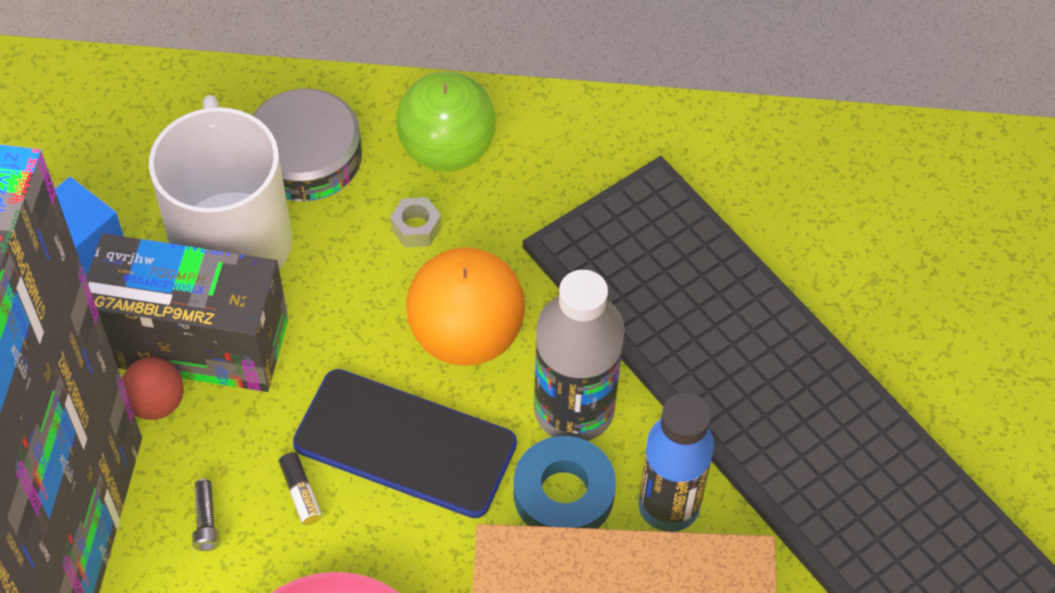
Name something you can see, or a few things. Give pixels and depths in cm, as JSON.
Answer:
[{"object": "box", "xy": [190, 309], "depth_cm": 122.9}, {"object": "can", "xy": [313, 142], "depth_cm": 135.9}]

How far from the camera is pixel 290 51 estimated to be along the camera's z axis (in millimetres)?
2474

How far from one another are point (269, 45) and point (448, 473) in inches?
52.93

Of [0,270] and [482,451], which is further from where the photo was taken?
[482,451]

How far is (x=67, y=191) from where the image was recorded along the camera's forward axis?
130.5 cm

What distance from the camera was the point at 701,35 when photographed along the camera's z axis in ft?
8.20

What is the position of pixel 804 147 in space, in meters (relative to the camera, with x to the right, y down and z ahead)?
(0.211, -0.114, 1.407)

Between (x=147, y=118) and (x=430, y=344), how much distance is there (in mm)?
320

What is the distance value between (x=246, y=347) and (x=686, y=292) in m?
0.32

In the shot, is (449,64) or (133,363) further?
(449,64)

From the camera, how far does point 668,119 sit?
4.656 ft

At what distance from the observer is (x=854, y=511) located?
123.0 centimetres

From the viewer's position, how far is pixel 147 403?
1244 mm

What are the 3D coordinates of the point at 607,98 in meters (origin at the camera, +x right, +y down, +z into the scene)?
(0.062, -0.154, 1.429)

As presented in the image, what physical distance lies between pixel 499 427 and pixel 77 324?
1.031ft

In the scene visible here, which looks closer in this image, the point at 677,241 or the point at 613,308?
the point at 613,308

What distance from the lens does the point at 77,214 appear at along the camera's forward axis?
4.247 ft

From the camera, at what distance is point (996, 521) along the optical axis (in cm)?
123.0
